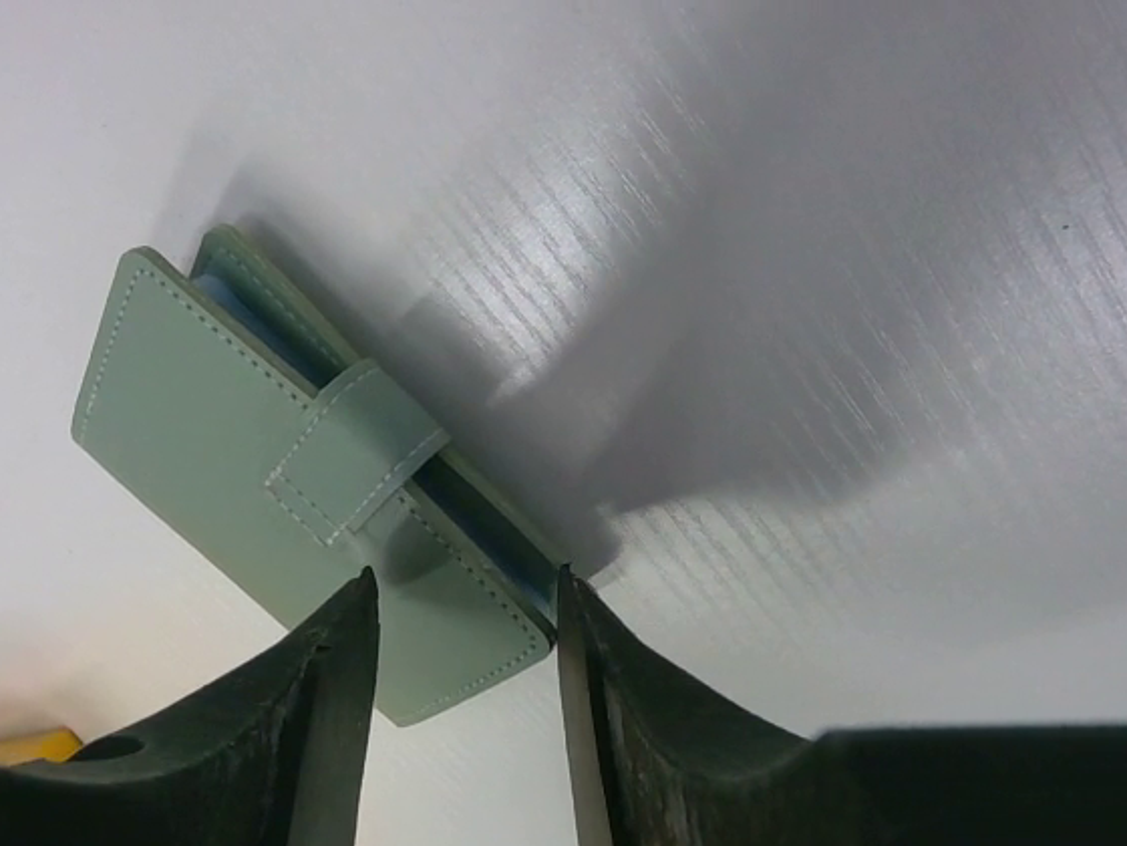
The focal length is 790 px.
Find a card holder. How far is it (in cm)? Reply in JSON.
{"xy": [280, 452], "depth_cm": 14.9}
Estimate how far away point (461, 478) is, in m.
0.156
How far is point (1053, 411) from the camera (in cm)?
11.9
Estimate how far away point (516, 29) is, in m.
0.118
